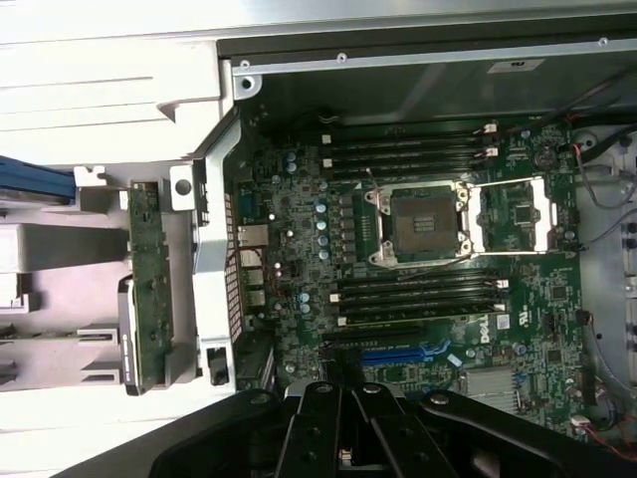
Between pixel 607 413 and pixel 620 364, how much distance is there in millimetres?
48

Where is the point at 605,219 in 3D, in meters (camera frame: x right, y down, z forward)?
(0.270, -0.023, 0.363)

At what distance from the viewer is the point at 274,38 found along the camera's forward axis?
197 mm

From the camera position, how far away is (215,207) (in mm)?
216

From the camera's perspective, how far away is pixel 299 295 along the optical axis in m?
0.348

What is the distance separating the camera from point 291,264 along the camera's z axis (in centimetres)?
34.0

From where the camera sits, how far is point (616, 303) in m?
0.373

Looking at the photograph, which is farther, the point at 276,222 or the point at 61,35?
the point at 276,222

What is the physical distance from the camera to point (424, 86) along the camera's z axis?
0.265m

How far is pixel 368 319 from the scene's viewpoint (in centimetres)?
34.7

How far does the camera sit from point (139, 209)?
296 millimetres

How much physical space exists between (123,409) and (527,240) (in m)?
0.409

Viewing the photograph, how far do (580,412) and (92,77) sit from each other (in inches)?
18.45

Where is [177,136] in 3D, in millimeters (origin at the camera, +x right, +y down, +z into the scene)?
(-74, -56, 206)

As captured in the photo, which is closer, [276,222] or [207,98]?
[207,98]

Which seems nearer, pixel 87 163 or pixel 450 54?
pixel 450 54

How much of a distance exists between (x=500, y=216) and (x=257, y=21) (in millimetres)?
266

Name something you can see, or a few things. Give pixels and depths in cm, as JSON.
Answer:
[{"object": "gpu", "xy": [149, 289], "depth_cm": 30.9}]
